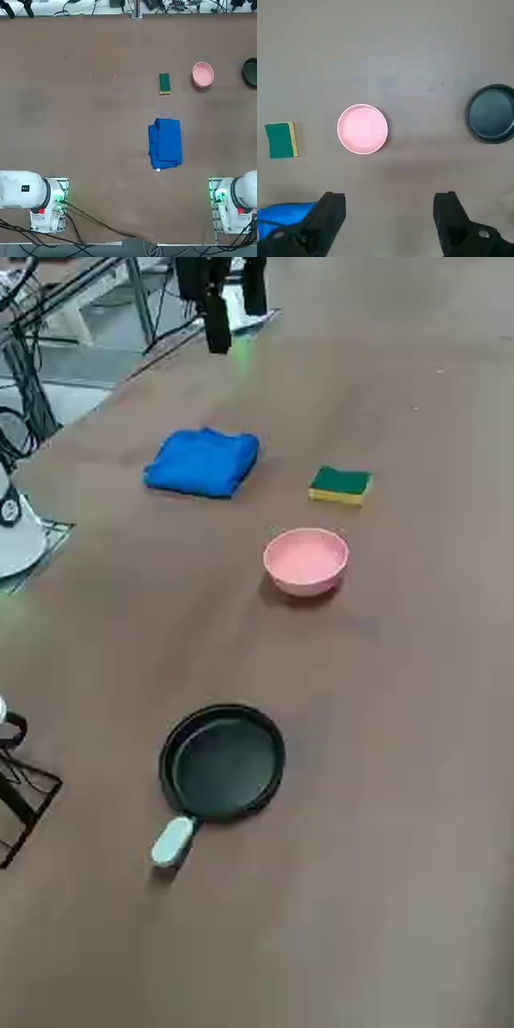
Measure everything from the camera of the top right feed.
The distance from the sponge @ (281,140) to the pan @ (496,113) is 61 cm.
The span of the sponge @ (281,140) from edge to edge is 7 cm.
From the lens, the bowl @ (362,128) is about 59 cm away.
